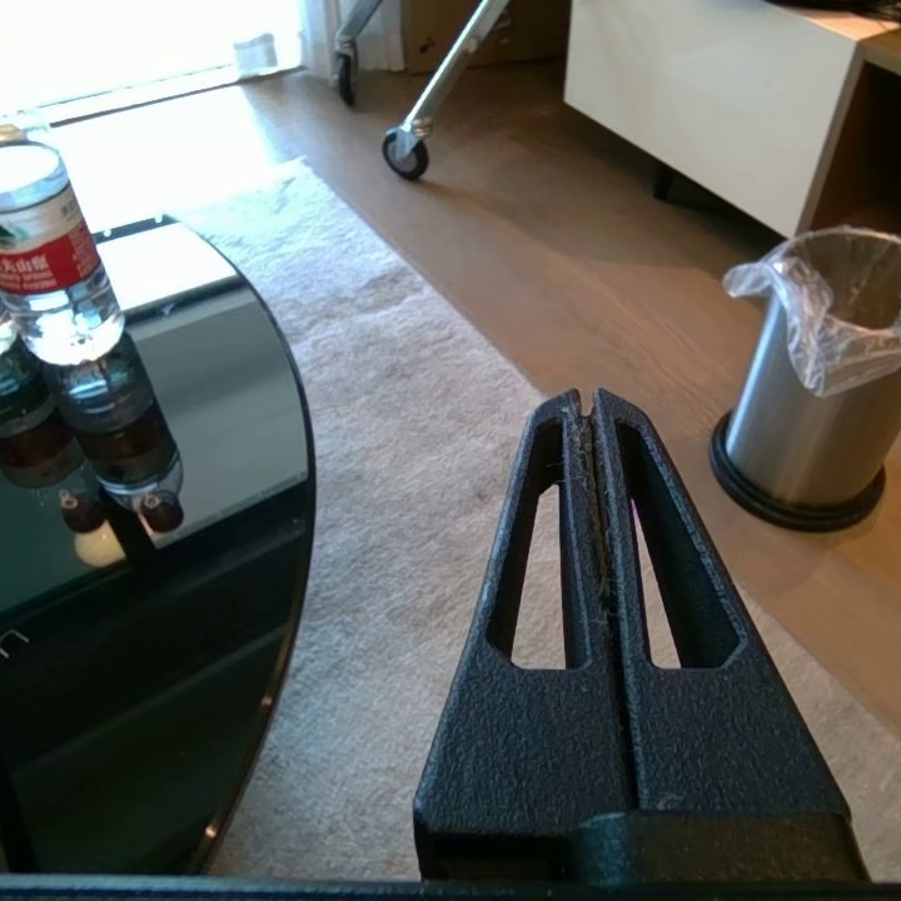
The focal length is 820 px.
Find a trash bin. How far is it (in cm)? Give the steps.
Pixel: (869, 298)
Edge pixels: (738, 501), (888, 235)
Apparent size = sqrt((888 - 738)^2 + (501 - 235)^2) = 305 px
Actual size ≈ 36.3 cm
Distance = focal length * actual size / apparent size = 820 * 36.3 / 305 = 97.6 cm
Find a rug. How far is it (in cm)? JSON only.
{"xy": [423, 402], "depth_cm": 117.6}
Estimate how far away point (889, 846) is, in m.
0.779
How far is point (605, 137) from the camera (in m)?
1.773
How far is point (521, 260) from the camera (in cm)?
144.8
